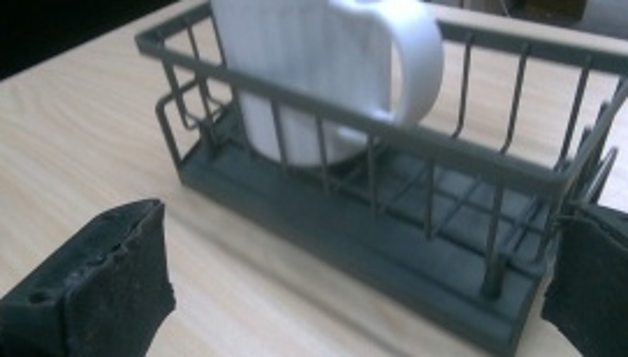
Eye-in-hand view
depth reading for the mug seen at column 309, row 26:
20.5 cm
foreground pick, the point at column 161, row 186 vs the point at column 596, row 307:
The point at column 596, row 307
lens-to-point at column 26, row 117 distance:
43.3 cm
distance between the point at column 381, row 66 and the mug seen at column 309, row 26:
4.2 cm
